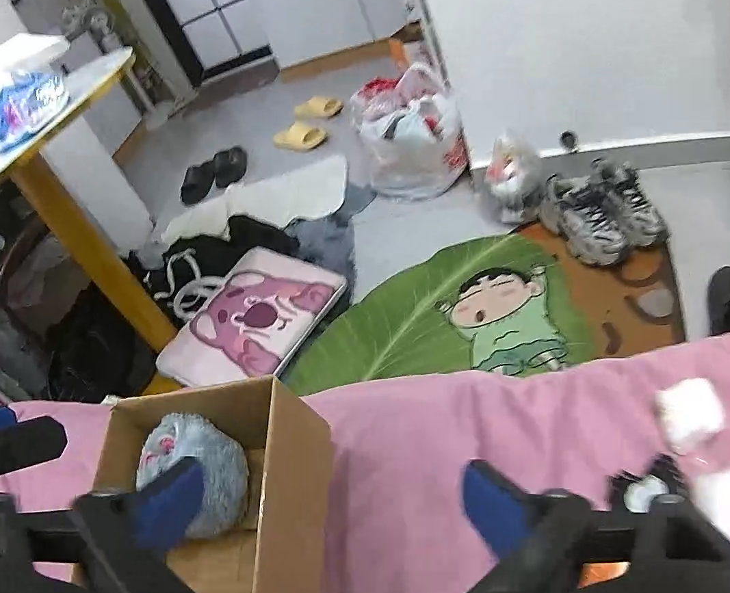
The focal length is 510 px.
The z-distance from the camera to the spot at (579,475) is 31.7 centimetres.
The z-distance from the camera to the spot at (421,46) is 151.1 centimetres.
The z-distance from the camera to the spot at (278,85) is 233.8 centimetres.
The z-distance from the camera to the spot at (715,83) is 98.7 centimetres.
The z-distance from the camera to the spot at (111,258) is 97.7 centimetres.
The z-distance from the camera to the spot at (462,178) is 135.7 centimetres.
